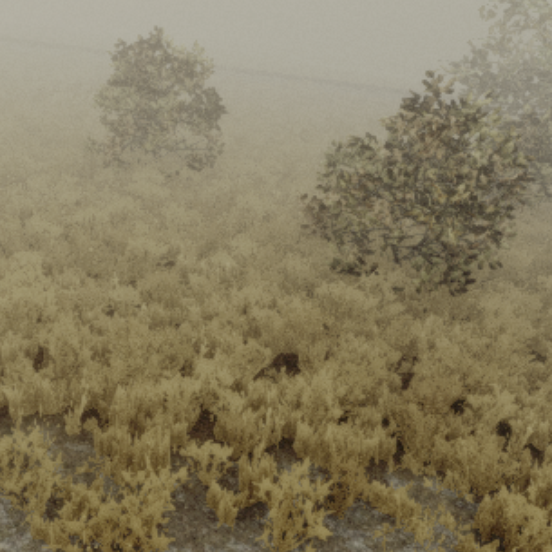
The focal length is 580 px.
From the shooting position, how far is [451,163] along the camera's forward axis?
855cm

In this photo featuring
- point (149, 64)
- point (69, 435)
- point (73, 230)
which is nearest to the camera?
point (69, 435)

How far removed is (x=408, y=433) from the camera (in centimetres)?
591

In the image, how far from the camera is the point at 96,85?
2204cm

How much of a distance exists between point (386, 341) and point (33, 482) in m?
4.73

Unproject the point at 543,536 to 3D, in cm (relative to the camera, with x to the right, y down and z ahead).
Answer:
(195, 194, 469)

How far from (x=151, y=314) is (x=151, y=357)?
1.25 m

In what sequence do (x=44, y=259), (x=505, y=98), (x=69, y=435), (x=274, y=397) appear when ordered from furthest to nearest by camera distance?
(x=505, y=98), (x=44, y=259), (x=274, y=397), (x=69, y=435)

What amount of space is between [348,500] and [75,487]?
2079 mm

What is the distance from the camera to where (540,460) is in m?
6.42

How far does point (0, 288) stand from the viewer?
6.58m

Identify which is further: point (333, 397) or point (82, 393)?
point (333, 397)

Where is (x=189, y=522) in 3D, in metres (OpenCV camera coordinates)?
(-0.69, 1.89, 4.46)

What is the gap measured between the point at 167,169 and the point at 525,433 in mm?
8755

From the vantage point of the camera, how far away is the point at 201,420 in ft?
19.3

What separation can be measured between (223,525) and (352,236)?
302 inches

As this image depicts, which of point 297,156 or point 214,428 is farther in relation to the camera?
point 297,156

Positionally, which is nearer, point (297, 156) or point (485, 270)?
point (485, 270)

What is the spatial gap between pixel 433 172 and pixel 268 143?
9632 mm

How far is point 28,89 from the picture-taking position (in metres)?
21.2

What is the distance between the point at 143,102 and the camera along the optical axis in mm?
12121

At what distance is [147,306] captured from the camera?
7.59 metres
